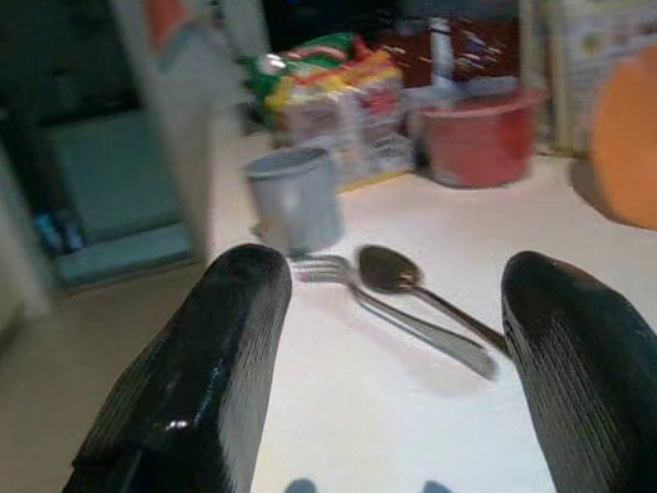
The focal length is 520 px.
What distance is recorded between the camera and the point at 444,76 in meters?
0.566

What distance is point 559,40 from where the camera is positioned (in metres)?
0.497

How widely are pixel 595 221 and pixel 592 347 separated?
38.1 centimetres

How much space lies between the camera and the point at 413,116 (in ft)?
1.891

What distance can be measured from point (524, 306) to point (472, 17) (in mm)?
585

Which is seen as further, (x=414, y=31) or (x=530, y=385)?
(x=414, y=31)

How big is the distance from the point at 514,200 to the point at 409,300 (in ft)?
0.626

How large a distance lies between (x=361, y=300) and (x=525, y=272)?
0.267 m

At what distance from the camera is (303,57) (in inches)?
24.44

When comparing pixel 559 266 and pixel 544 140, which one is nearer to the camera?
pixel 559 266

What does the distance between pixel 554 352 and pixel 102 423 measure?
6.4 centimetres

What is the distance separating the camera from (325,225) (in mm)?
448

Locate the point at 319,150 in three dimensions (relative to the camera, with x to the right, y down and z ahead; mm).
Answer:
(-8, -88, 468)

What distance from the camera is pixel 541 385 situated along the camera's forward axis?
0.085 meters

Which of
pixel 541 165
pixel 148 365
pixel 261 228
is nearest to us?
pixel 148 365

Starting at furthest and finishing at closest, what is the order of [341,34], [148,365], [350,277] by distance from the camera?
1. [341,34]
2. [350,277]
3. [148,365]

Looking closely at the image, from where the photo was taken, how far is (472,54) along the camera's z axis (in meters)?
0.555

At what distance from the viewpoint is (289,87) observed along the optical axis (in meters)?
0.556

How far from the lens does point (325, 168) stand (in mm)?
437

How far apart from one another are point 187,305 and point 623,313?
0.207 feet

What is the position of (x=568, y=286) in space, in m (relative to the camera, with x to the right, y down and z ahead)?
(0.038, 0.006, 0.079)

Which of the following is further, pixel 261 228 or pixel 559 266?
pixel 261 228

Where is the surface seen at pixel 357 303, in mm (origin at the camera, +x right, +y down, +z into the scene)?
(20, 39, 356)
